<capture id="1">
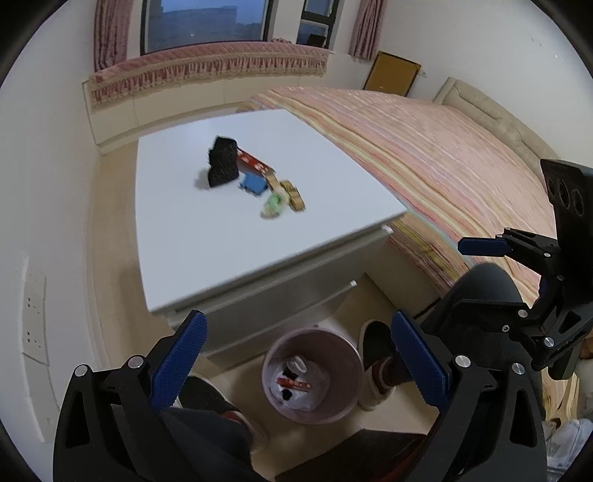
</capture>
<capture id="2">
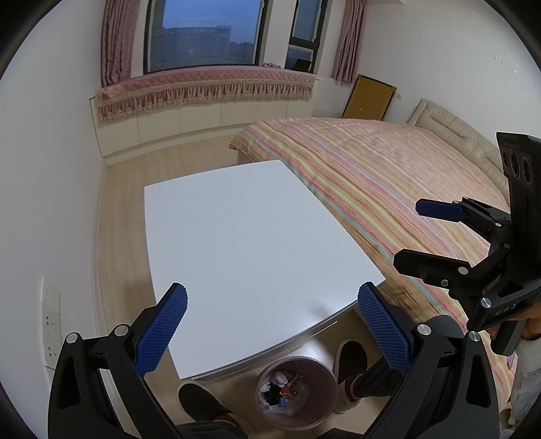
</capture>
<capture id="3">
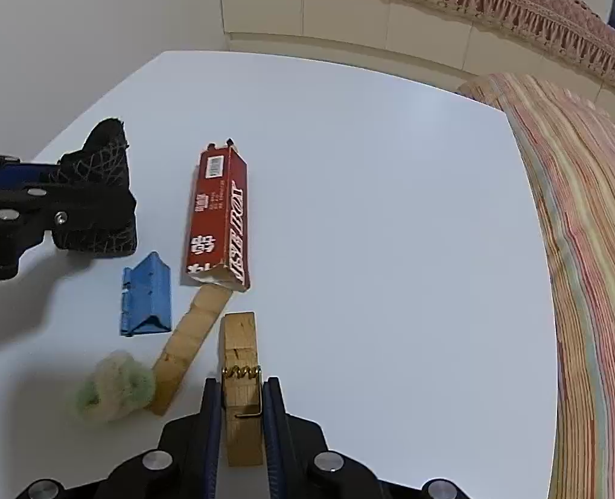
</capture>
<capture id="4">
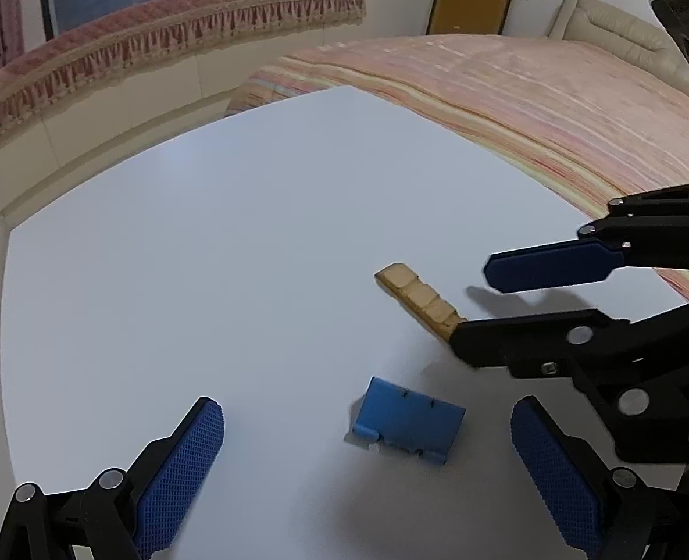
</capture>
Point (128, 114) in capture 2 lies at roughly 103.5 cm from the camera.
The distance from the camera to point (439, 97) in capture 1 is 166.6 cm.
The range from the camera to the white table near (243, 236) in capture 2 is 33.9 cm.
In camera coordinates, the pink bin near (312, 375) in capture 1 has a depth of 55.5 cm.
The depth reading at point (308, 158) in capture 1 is 34.1 cm.
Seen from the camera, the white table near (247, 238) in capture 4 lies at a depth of 17.7 cm.
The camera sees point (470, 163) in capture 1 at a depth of 72.2 cm.
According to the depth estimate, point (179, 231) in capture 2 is 32.7 cm from the camera.
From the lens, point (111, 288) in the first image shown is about 60.6 cm away.
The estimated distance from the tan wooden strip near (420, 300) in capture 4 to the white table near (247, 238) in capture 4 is 9.2 cm.
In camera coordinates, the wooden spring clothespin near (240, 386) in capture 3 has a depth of 11.6 cm.
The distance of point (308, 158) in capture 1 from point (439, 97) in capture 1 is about 248.0 cm.
